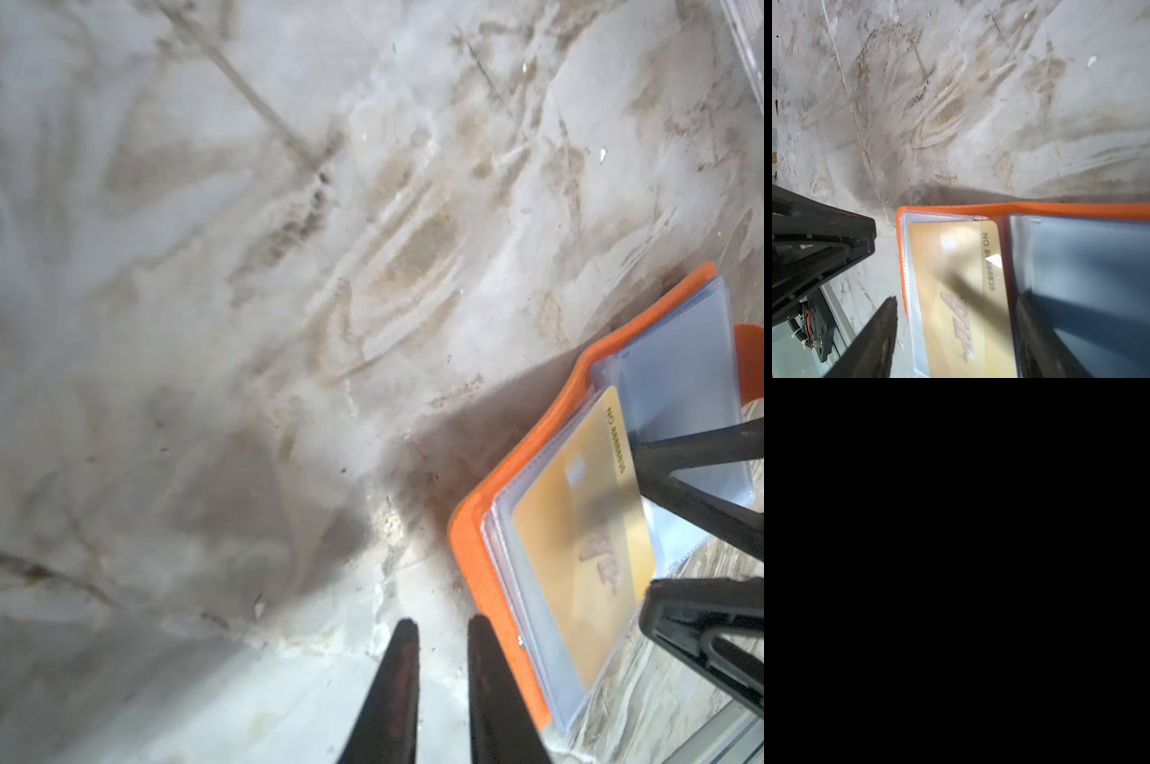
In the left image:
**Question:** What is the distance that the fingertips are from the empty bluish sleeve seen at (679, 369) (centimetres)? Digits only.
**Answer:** 13.0

